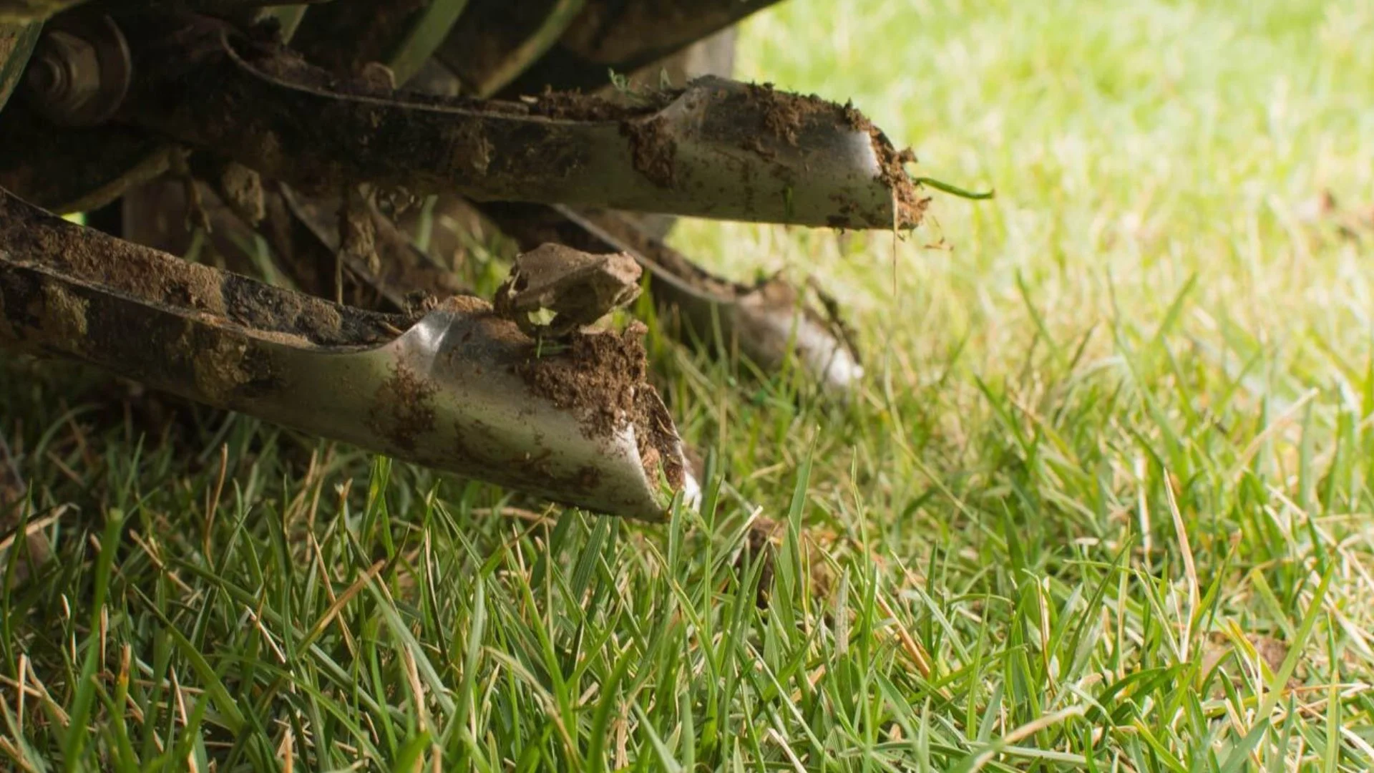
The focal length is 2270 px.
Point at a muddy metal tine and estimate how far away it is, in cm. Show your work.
Position in the image: (522, 138)
Edge pixels: (132, 94), (924, 198)
Span in the image = √((924 - 132)² + (198 - 94)²) = 799 px
Real span ≈ 11.5 cm
Distance from the camera = focal length × real span / span in the image = 2270 × 11.5 / 799 = 32.7 cm
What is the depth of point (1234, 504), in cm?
37.4
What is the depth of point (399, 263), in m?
0.403
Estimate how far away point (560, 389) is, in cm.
28.3
